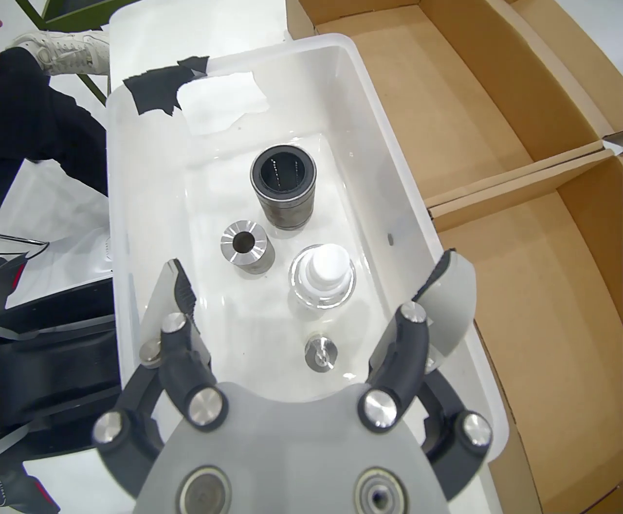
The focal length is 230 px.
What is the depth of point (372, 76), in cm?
28.3
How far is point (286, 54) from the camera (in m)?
0.17
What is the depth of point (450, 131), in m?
0.26
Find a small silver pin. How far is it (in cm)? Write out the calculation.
Pixel: (320, 351)
Edge pixels: (314, 371), (326, 336)
Size in the image = √((326 - 314)² + (371 - 336)²) = 37 px
True size ≈ 2.6 cm
Distance from the camera = focal length · true size / size in the image = 230 · 2.6 / 37 = 16.2 cm
